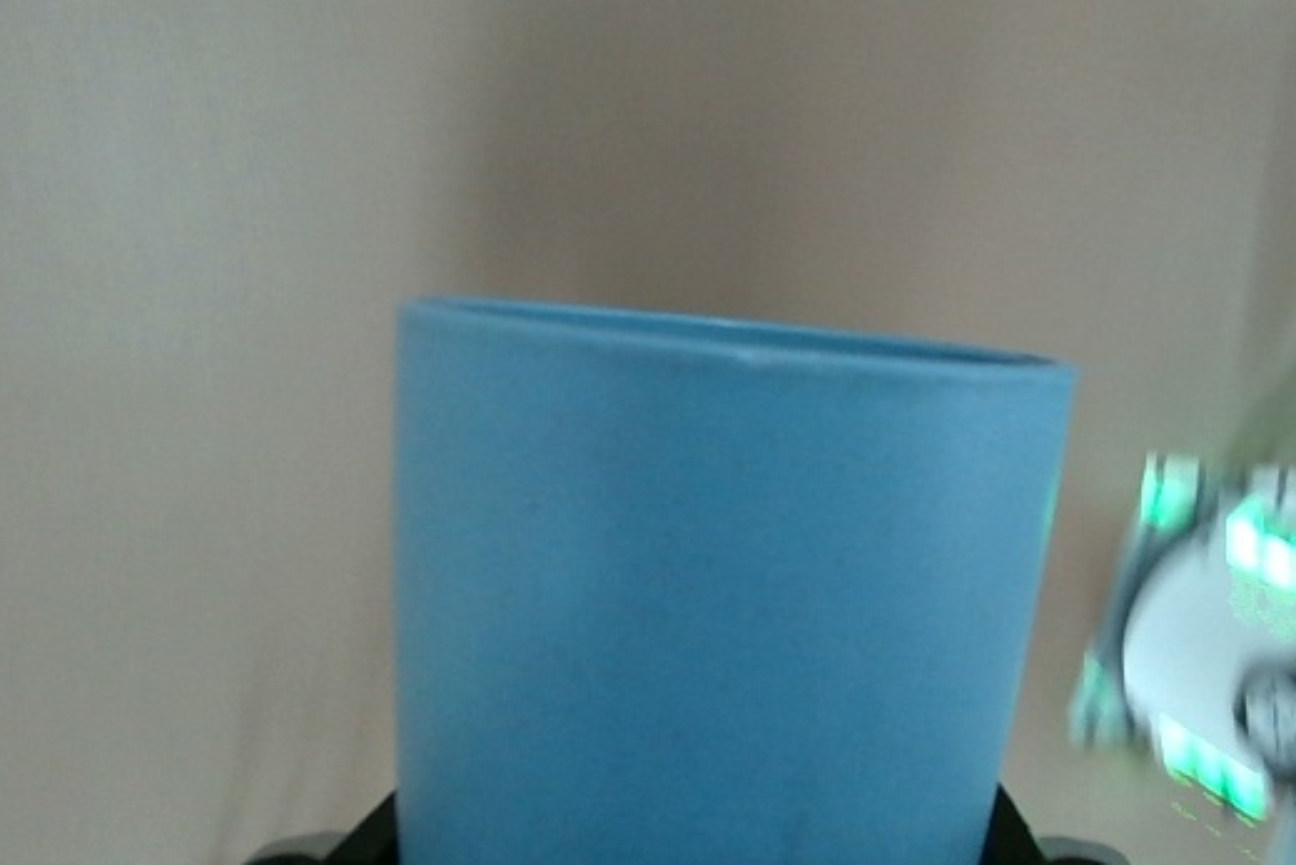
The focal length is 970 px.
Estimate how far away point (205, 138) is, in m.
0.375
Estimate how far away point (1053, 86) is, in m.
0.514
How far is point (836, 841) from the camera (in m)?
0.100
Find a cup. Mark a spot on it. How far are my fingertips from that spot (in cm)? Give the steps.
Where the fingertips would meet: at (712, 760), depth ≈ 16.4 cm
Cup: at (729, 634), depth ≈ 9.2 cm
Ahead = object depth − fingertip depth = 9.2 − 16.4 = -7.2 cm
Right of the fingertips ≈ 0.6 cm
Down from the fingertips ≈ -4.0 cm
Total distance = √(ahead² + right² + down²) = √((-7.2)² + 0.6² + (-4.0)²) = 8.3 cm
